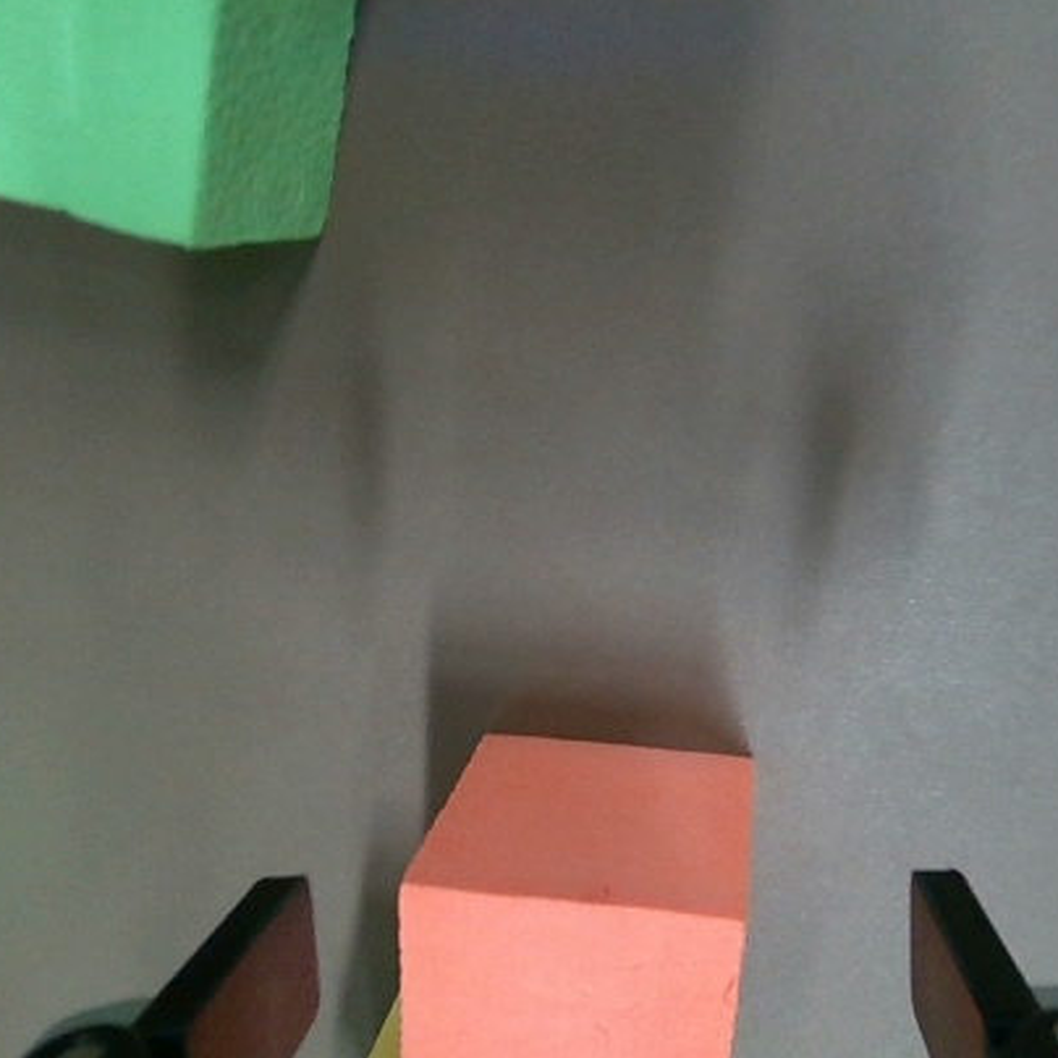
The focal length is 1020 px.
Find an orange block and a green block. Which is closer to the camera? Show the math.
Orange block: pixel (580, 881), depth: about 17.9 cm
Green block: pixel (108, 56), depth: about 14.3 cm
Compare the depths: 14.3 < 17.9
Answer: green block
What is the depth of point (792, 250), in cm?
19.9
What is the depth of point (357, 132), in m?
0.200
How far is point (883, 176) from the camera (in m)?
0.195
